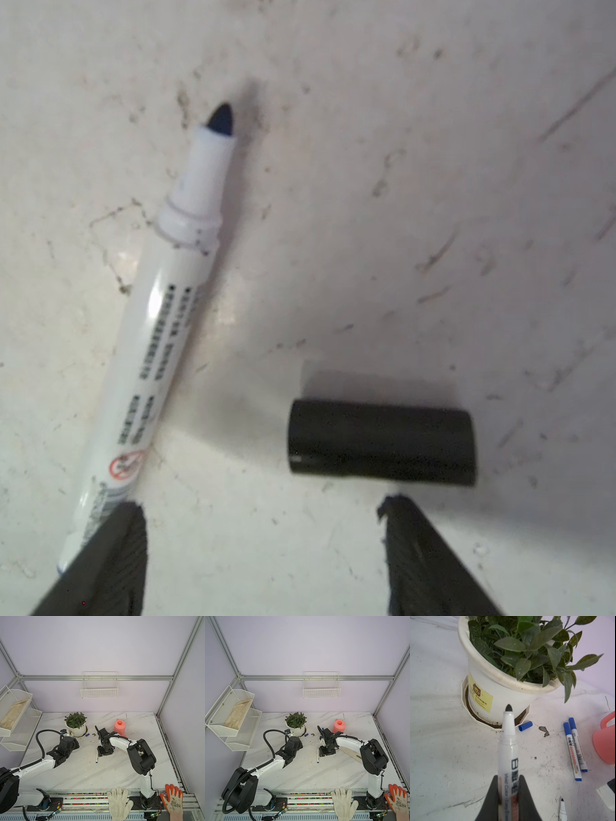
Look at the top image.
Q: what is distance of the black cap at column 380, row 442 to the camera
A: 8.8cm.
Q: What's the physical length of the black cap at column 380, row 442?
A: 3.5cm.
